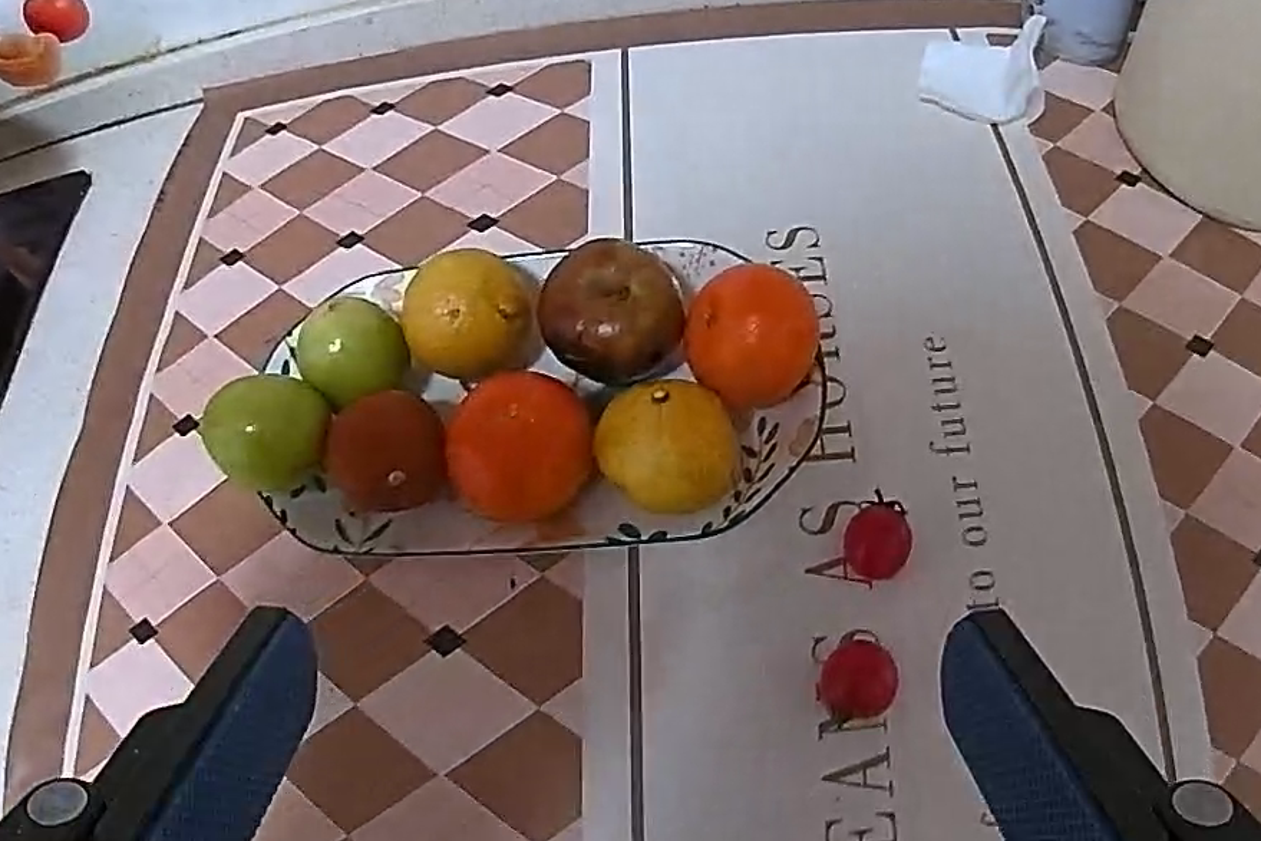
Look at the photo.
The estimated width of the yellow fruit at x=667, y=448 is 57 millimetres.
